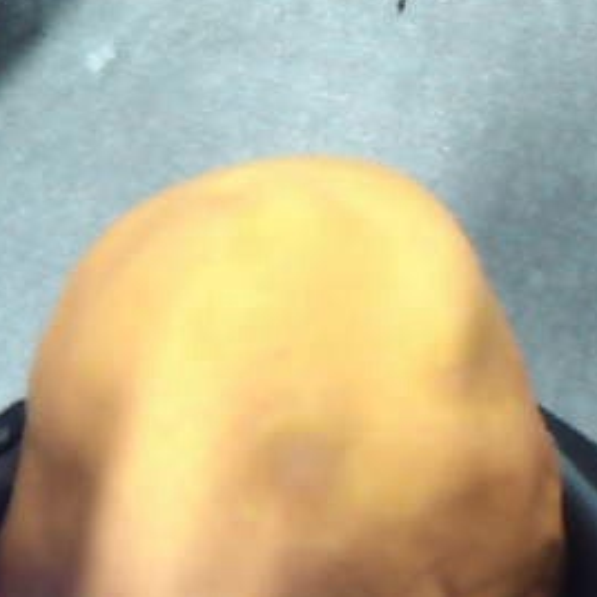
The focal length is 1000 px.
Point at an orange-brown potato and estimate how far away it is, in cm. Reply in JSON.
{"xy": [288, 464], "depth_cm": 8.5}
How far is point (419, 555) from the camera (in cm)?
8.6
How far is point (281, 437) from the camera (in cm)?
8.5
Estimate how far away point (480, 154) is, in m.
0.27
